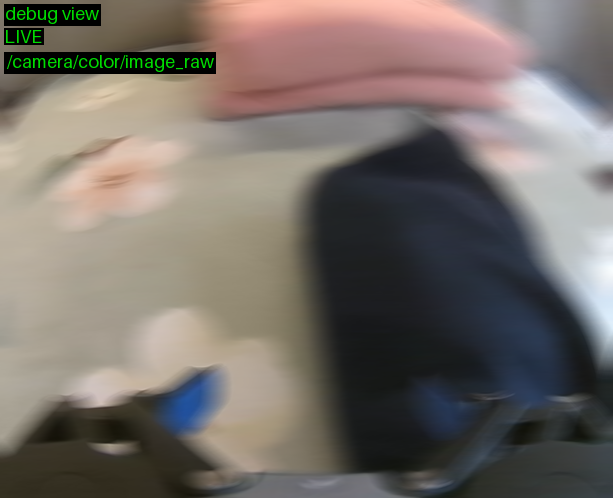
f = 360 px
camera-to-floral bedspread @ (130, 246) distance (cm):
37.0
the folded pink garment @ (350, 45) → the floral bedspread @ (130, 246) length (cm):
44.4
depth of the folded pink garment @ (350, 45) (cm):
51.8
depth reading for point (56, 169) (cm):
48.0
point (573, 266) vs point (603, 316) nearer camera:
point (603, 316)
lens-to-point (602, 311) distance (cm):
34.5
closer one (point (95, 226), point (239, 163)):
point (95, 226)
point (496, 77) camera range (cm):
64.1
